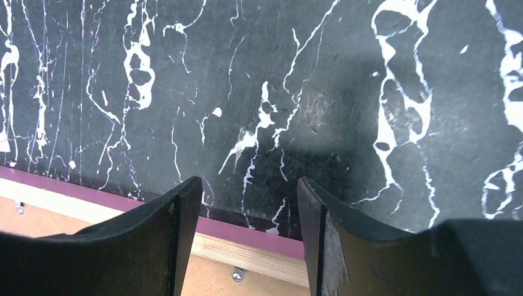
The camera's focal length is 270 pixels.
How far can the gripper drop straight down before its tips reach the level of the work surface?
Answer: 16 mm
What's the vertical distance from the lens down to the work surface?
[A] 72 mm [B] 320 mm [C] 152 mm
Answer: [C]
